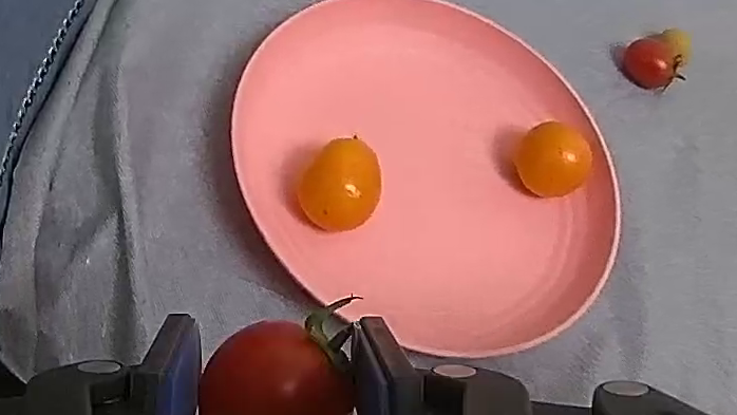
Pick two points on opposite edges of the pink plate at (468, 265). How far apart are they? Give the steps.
True span ≈ 19.8 cm
Edge pixels: (242, 76), (611, 268)
Apparent span = √((611 − 242)² + (268 − 76)²) = 416 px
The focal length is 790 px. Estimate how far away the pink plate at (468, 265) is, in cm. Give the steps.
Distance = focal length × true span ÷ apparent span = 790 × 19.8 ÷ 416 = 37.6 cm
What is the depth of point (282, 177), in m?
0.352
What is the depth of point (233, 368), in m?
0.137
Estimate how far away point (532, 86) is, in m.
0.408
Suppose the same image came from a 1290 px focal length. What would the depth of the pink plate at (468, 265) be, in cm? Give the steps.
Distance = focal length × true span ÷ apparent span = 1290 × 19.8 ÷ 416 = 61.4 cm
